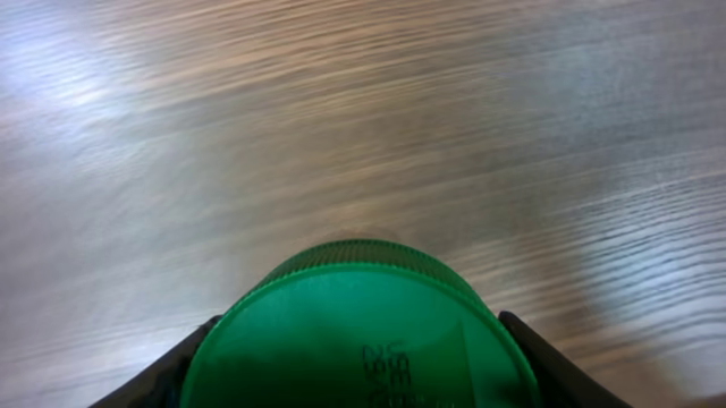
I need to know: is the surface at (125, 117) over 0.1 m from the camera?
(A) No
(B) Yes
(B) Yes
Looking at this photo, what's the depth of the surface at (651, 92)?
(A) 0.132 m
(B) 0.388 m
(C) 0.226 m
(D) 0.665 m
(C) 0.226 m
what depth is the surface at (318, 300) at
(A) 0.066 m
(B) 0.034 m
(A) 0.066 m
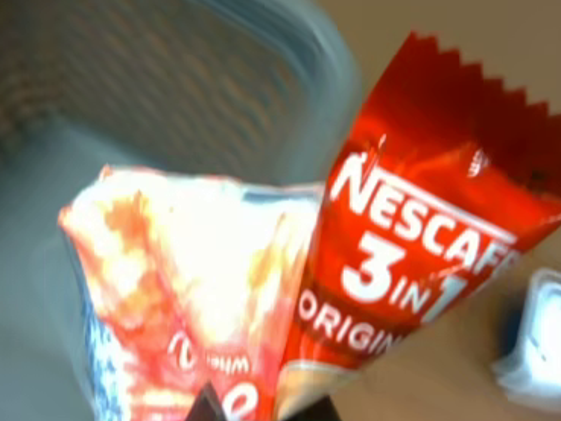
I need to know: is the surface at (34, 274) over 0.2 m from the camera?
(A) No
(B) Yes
(B) Yes
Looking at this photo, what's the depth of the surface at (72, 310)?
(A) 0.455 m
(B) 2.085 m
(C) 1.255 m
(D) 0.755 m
(A) 0.455 m
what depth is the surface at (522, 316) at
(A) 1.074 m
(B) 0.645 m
(B) 0.645 m
